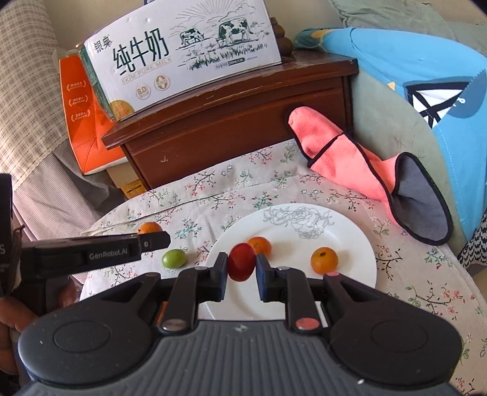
the green fruit located at (173, 258) measured width (centimeters) ... 3.9
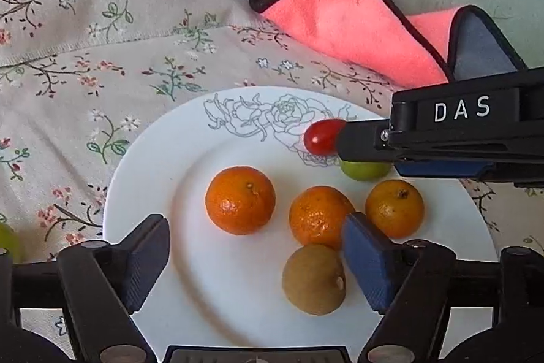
the brown round fruit located at (314, 279) measured width (centimeters) ... 2.8
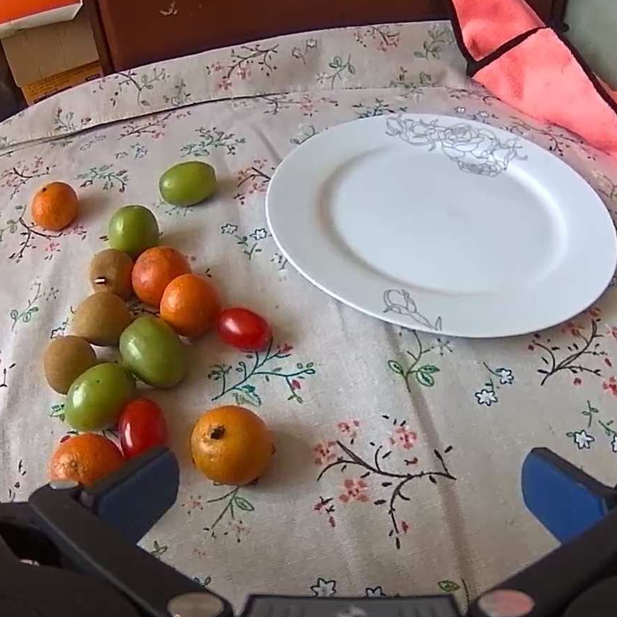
the orange located at (230, 444) measured width (centimeters) ... 3.3
